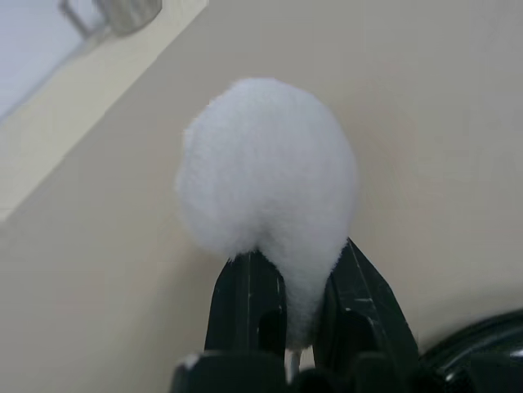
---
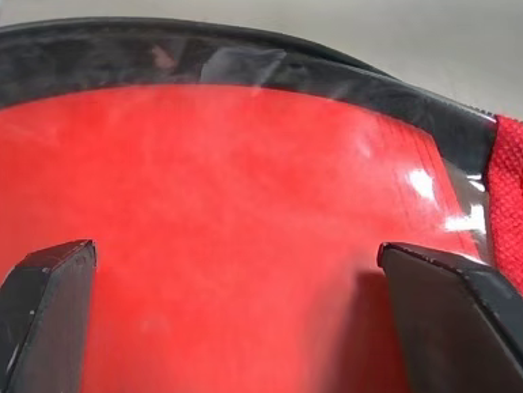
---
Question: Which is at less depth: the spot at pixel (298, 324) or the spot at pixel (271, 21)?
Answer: spot at pixel (298, 324)

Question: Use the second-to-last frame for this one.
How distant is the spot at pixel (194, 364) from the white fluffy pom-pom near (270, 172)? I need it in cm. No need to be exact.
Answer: 4

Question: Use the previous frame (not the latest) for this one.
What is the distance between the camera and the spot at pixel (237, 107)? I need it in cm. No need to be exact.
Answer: 7

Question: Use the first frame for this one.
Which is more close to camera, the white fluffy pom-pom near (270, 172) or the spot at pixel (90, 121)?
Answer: white fluffy pom-pom near (270, 172)

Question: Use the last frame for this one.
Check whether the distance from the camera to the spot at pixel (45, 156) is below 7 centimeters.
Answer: no

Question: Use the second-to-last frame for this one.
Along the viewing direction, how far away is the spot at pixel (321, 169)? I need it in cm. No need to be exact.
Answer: 6

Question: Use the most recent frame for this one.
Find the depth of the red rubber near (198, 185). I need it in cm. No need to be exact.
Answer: 13

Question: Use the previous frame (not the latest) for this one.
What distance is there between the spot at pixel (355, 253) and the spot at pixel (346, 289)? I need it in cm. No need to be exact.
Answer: 1

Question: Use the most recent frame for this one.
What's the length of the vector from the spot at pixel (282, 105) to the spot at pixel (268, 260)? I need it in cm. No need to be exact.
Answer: 5

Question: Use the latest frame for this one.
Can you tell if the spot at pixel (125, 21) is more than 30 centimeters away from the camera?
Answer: no

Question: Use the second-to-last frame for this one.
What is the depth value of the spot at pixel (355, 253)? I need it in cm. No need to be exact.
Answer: 7

